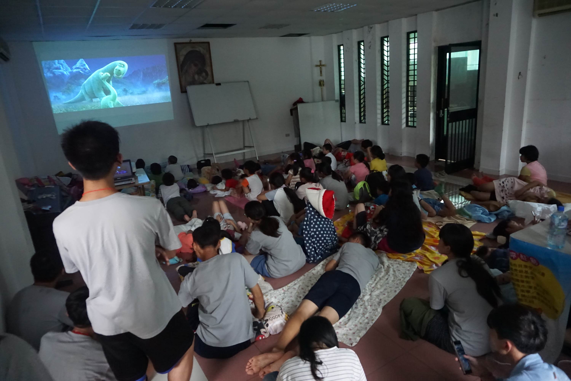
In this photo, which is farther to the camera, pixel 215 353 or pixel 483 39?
pixel 483 39

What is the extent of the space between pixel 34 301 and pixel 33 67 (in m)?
5.58

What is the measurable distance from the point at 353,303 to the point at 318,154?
4154 mm

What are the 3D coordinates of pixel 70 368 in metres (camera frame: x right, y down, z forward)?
(-1.00, 0.83, 1.64)

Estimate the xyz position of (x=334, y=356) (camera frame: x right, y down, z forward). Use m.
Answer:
(0.19, 0.65, 1.38)

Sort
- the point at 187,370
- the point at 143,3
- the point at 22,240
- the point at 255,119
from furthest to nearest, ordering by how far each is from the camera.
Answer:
the point at 255,119, the point at 143,3, the point at 22,240, the point at 187,370

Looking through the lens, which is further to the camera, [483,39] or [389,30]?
[389,30]

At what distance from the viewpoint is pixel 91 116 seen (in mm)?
6430

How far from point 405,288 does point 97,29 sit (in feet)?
18.2

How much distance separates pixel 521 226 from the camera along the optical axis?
126 inches

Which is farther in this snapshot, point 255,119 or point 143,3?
point 255,119

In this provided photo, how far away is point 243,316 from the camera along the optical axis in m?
2.12

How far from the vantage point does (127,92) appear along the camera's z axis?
22.0 feet

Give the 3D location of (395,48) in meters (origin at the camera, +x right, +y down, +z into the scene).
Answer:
(2.05, -2.64, 6.55)

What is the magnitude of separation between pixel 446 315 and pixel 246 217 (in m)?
2.84

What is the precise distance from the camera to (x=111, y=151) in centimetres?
119

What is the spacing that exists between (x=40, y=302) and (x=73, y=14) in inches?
147

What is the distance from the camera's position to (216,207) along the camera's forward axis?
13.2 ft

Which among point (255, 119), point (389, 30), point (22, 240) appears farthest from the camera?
point (255, 119)

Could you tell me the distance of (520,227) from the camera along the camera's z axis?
3.13 metres

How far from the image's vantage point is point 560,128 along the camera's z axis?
4.66m

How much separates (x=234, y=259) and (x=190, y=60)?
20.0 ft

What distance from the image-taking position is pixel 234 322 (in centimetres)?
208
